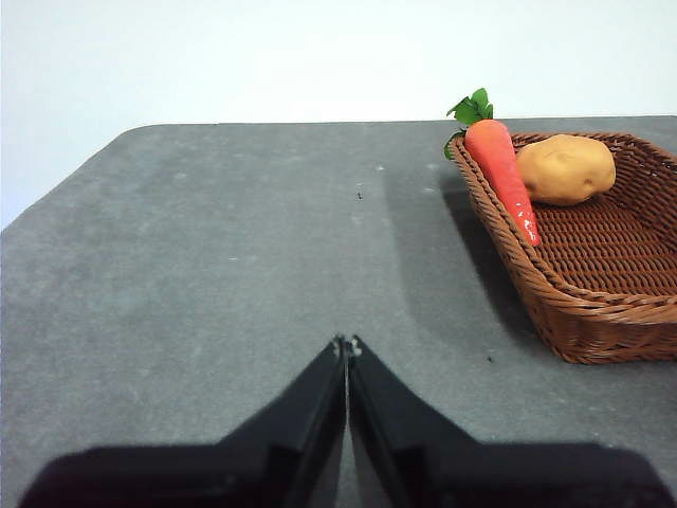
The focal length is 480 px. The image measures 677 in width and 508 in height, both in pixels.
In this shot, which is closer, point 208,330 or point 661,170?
point 208,330

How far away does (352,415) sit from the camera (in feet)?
0.358

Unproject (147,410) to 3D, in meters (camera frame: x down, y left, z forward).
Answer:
(0.085, 0.108, 0.262)

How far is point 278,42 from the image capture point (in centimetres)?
68.6

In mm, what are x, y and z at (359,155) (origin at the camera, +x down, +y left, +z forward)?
(-126, -16, 608)

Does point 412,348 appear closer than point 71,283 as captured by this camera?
Yes

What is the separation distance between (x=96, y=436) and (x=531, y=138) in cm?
43.0

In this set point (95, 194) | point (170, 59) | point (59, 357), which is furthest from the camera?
point (170, 59)

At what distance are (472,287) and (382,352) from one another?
0.326 feet

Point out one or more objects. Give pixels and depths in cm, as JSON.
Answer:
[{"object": "wicker basket", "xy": [592, 307], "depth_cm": 24.0}]

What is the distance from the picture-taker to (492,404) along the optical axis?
265mm

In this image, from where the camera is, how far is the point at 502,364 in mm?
290

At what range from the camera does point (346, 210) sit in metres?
0.470

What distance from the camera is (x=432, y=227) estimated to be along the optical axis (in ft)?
1.436

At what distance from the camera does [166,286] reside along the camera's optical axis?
0.360m

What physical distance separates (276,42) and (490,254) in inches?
18.55

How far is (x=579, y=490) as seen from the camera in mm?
52

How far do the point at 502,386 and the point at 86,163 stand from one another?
55.2 cm
